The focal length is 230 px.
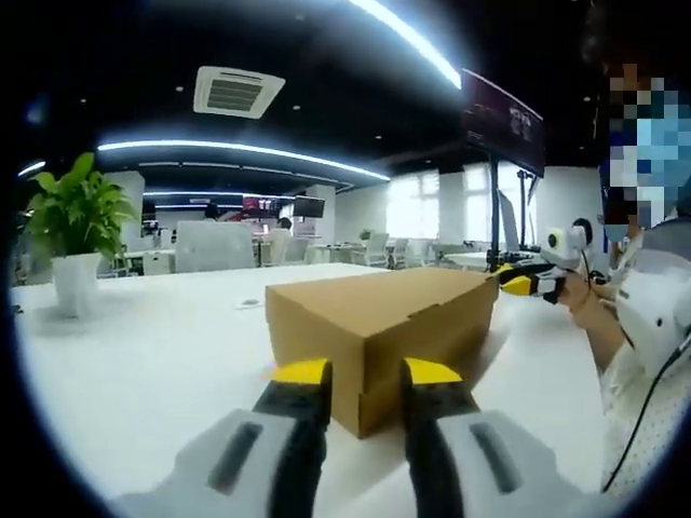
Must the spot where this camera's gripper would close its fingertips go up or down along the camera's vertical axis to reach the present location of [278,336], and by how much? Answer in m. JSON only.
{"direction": "down", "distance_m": 0.024}

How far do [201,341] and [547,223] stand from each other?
471.5 centimetres

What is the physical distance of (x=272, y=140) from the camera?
3260 mm

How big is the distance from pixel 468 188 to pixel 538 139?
4.025m

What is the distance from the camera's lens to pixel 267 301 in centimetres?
22.4

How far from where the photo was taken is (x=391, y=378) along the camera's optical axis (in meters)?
0.143

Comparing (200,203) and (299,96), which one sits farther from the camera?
(200,203)

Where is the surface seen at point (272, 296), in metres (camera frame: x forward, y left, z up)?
(0.211, 0.089, -0.033)

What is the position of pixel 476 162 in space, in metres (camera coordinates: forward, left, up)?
(4.131, -2.486, 2.172)

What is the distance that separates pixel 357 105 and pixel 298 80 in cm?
90.8

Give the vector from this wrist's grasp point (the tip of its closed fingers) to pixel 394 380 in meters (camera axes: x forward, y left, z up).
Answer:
(0.023, -0.026, -0.035)

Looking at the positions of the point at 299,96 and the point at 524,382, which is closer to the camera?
the point at 524,382

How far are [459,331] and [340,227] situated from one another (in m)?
6.409

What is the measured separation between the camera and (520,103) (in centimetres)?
68.6

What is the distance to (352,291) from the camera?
219 millimetres

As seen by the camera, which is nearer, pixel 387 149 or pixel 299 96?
pixel 299 96

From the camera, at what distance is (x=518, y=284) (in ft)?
0.926

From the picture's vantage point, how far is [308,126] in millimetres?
2953

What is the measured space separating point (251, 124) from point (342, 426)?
3.639 metres

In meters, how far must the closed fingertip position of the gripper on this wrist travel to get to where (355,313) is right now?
0.035

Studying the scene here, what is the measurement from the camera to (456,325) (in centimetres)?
21.0

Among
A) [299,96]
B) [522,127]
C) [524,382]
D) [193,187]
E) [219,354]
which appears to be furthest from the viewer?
[193,187]

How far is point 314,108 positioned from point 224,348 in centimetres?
311.5

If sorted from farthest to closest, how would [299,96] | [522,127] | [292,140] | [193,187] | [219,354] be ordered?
[193,187]
[292,140]
[299,96]
[522,127]
[219,354]

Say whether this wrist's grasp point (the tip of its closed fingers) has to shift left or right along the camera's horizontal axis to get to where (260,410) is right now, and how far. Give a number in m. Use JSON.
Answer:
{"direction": "left", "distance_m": 0.032}

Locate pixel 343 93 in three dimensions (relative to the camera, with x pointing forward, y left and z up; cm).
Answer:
(217.3, 21.9, 203.7)

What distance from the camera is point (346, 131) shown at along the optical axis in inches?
125.53
